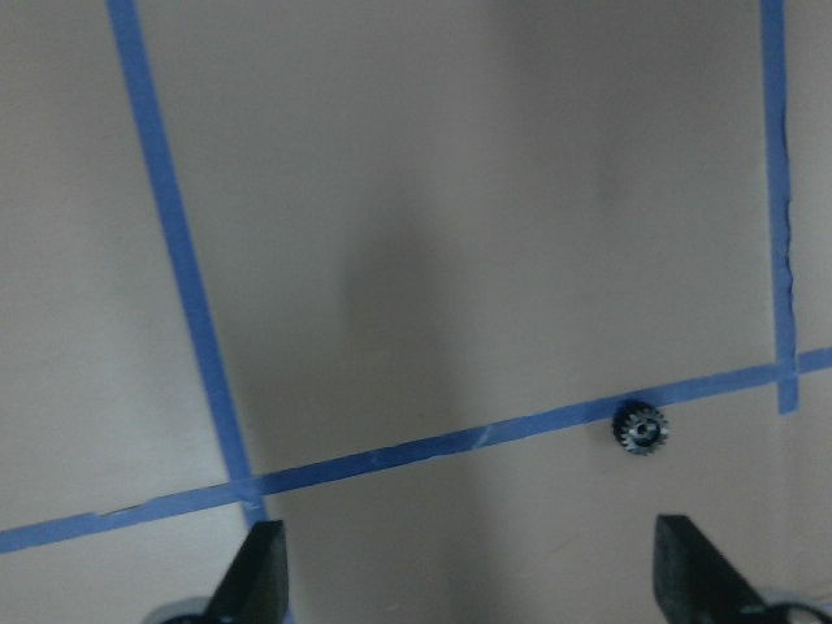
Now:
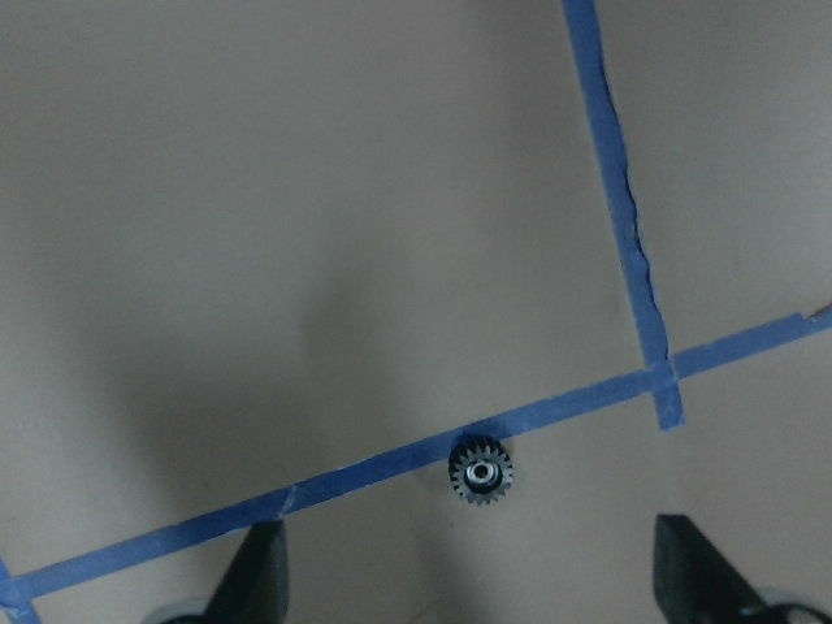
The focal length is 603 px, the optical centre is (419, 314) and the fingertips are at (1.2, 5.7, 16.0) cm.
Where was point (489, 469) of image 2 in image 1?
[649, 428]
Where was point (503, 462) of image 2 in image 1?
[662, 423]
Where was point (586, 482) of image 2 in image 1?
[717, 449]
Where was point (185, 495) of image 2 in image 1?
[402, 422]
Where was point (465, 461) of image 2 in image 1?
[634, 419]
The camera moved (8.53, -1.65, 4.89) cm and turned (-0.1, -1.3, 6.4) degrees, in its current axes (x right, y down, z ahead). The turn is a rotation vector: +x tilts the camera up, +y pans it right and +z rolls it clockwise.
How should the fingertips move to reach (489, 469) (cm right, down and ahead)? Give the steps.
Same point in image 1: (649, 428)
Lens distortion: small
With the camera's turn undone = (649, 428) rotated by (0.1, 1.3, -6.4) degrees = (676, 401)
Shift in x = 676 - 489 = 187 px
Pixels from centre = 676 - 419 = 257 px
Depth = (focal length * move right - pixels from centre * move ahead) / shift = (603 * 8.53 - 257 * 4.89) / 187 = (5143.59 - 1256.73) / 187 = 3886.86 / 187 = 20.8 cm
Right of the camera = (x - centre x) * depth / focal length = (489 - 419) * 20.8 / 603 = 2.4 cm
Down from the camera = (y - centre y) * depth / focal length = (469 - 314) * 20.8 / 603 = 5.3 cm
From the fingertips = (right, down, depth) - fingertips = (2.4, 5.3, 20.8) - (1.2, 5.7, 16.0) = (1.2, -0.4, 4.8) cm
Would the fingertips close on that exact spot? no
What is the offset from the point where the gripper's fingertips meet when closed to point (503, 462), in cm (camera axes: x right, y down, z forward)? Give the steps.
Same point in image 1: (662, 423)
Lens distortion: small
With the camera's turn undone = (662, 423) rotated by (0.1, 1.3, -6.4) degrees = (689, 394)
Shift in x = 689 - 503 = 186 px
Pixels from centre = 689 - 419 = 270 px
Depth = (focal length * move right - pixels from centre * move ahead) / shift = (603 * 8.53 - 270 * 4.89) / 186 = (5143.59 - 1320.3) / 186 = 3823.29 / 186 = 20.6 cm
Right of the camera = (x - centre x) * depth / focal length = (503 - 419) * 20.6 / 603 = 2.9 cm
Down from the camera = (y - centre y) * depth / focal length = (462 - 314) * 20.6 / 603 = 5.1 cm
From the fingertips = (right, down, depth) - fingertips = (2.9, 5.1, 20.6) - (1.2, 5.7, 16.0) = (1.7, -0.6, 4.6) cm
Would the fingertips close on that exact spot? no
